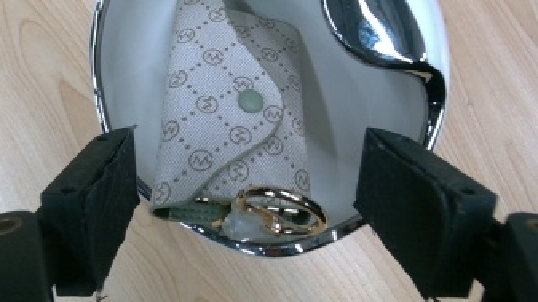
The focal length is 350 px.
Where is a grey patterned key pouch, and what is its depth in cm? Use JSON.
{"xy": [232, 151], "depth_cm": 12.8}
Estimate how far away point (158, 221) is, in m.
0.209
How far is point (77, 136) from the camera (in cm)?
20.7
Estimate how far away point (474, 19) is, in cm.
22.5
